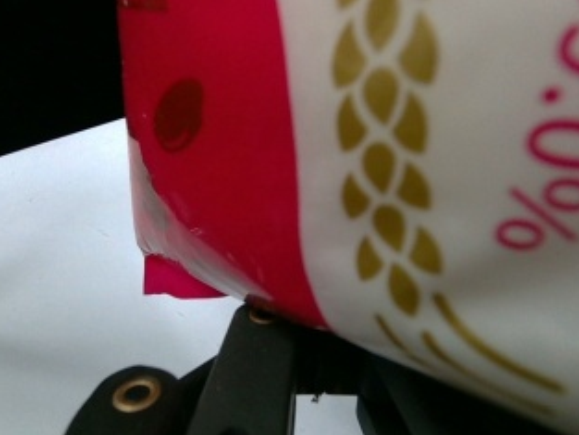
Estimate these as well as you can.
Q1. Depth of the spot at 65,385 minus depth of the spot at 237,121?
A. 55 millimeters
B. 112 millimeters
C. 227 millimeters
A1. B

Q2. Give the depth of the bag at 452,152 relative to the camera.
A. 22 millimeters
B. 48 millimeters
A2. B

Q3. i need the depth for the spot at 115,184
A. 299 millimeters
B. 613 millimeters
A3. A

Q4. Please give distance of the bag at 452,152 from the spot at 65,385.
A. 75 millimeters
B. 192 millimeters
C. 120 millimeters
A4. B

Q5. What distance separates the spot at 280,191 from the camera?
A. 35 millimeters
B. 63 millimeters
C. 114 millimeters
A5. B

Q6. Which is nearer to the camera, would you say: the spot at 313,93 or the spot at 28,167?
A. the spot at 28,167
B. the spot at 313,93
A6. B

